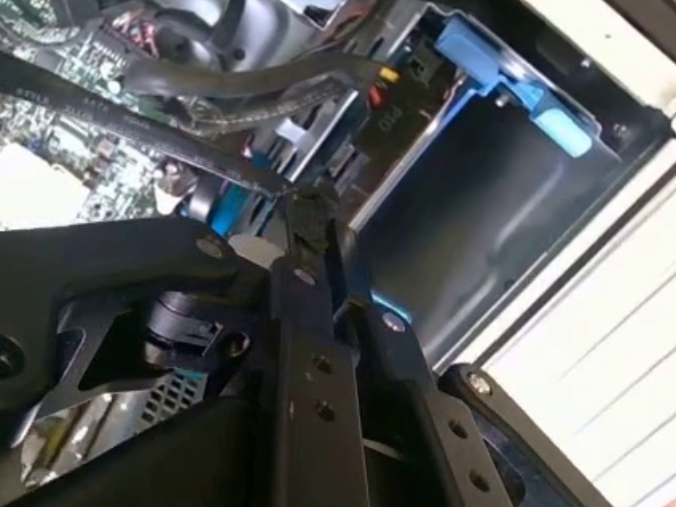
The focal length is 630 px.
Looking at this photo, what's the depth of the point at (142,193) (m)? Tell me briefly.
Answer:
From the viewpoint of this photo, the point at (142,193) is 0.315 m away.
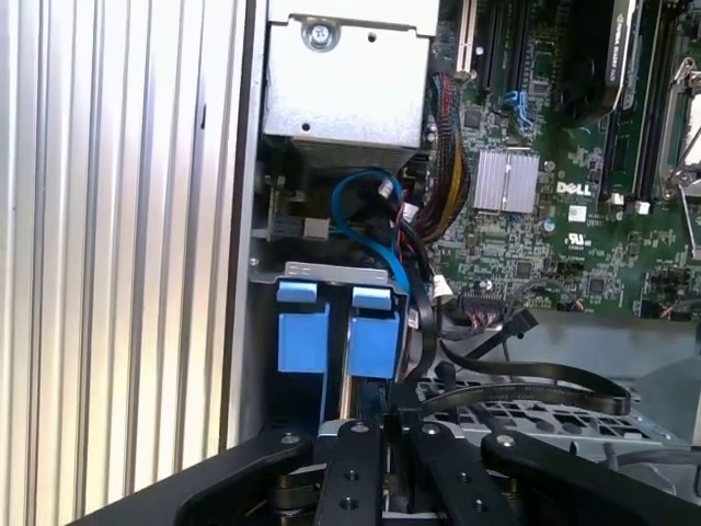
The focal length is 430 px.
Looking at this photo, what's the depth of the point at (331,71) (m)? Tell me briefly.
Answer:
From the viewpoint of this photo, the point at (331,71) is 0.168 m away.
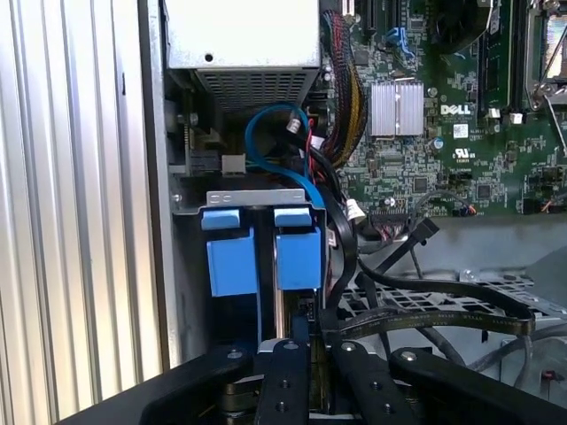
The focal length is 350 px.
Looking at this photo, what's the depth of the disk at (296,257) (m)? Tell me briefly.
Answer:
From the viewpoint of this photo, the disk at (296,257) is 0.161 m away.
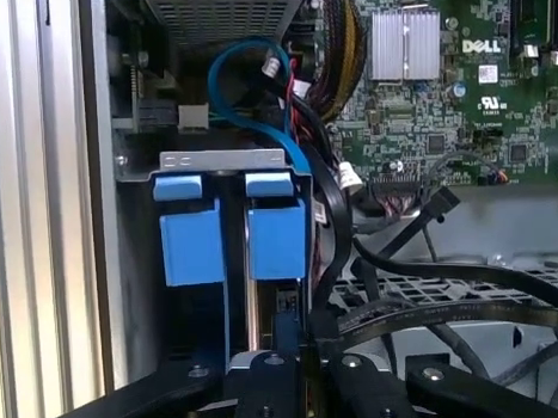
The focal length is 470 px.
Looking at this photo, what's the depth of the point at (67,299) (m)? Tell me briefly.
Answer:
From the viewpoint of this photo, the point at (67,299) is 0.321 m away.
